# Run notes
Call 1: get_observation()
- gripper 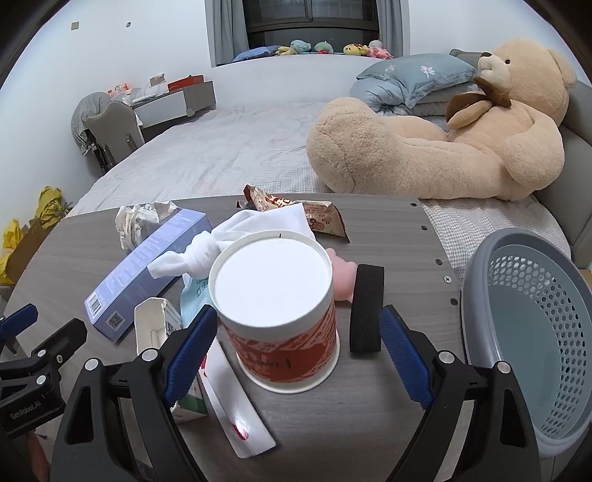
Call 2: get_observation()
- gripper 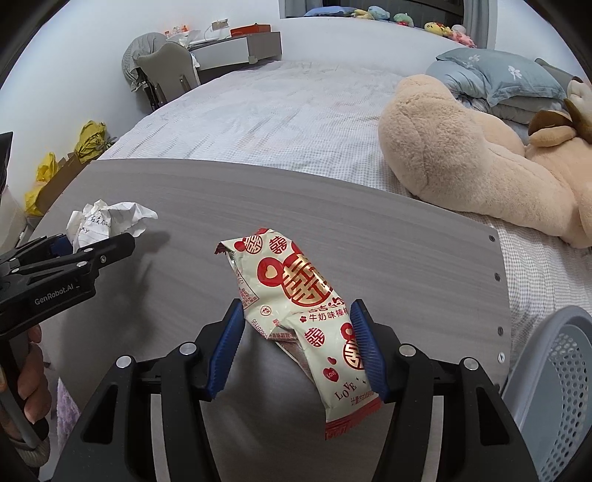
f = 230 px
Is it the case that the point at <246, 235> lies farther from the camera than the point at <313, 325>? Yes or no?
Yes.
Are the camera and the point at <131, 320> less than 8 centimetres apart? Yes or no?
No.
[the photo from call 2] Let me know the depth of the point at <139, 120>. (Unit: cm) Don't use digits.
One hundred twenty-five centimetres.
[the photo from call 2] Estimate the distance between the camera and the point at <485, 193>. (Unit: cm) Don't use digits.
Twenty-five centimetres.
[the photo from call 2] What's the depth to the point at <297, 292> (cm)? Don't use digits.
Eleven centimetres.
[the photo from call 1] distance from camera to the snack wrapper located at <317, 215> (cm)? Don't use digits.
Twenty-one centimetres.
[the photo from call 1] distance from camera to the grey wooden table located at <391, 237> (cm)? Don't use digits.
Twenty-two centimetres.
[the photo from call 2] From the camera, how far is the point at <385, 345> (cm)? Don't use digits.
Eight centimetres.
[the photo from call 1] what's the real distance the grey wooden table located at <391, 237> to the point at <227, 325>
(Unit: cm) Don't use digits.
Nineteen centimetres.
